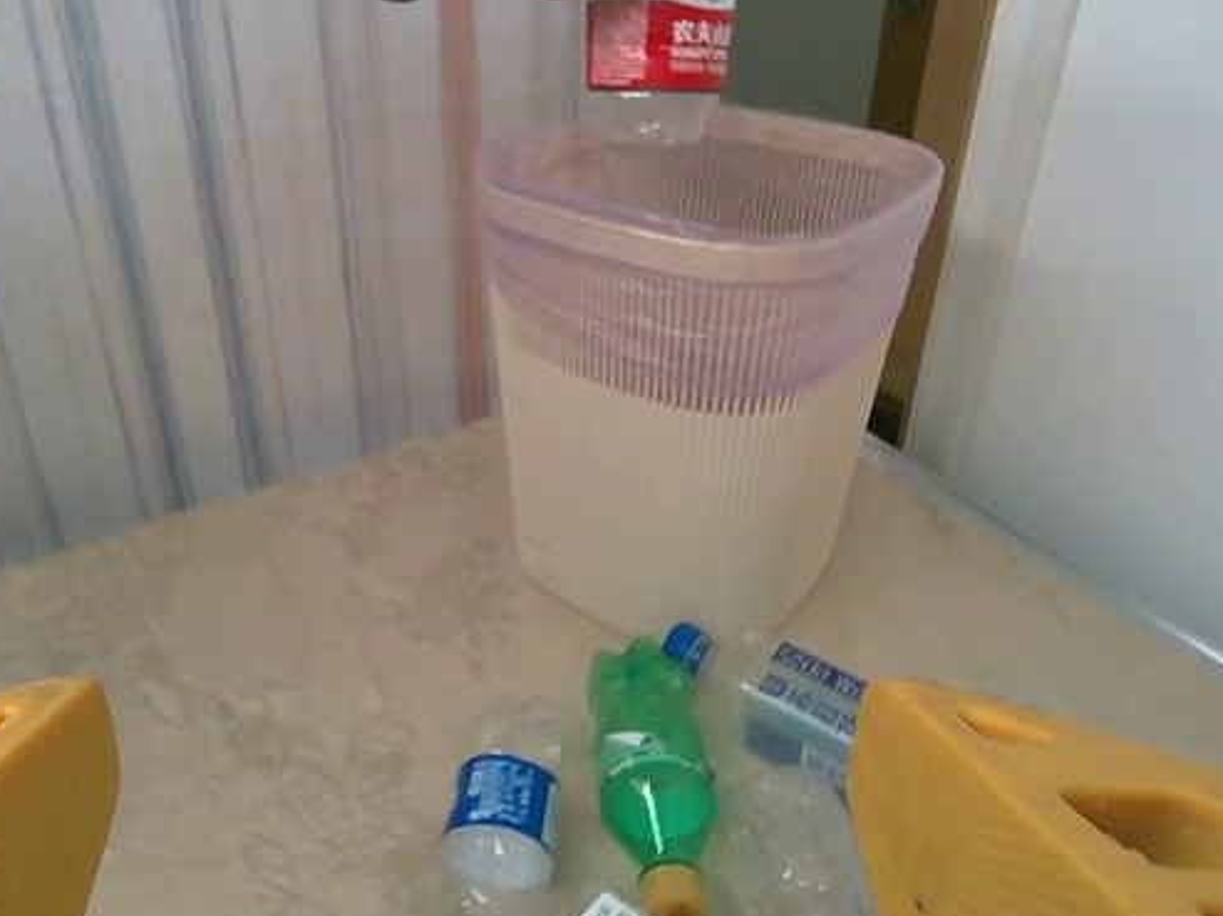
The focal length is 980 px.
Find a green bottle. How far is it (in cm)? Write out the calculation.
Location: (656, 773)
Endpoints: (601, 788), (712, 778)
Apparent size = sqrt((712 - 601)**2 + (788 - 778)**2) = 111 px
Physical size ~ 5.9 cm
Distance = focal length * physical size / apparent size = 980 * 5.9 / 111 = 52.1 cm
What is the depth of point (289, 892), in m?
0.511
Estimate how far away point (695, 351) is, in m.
0.514
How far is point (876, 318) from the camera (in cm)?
54.2
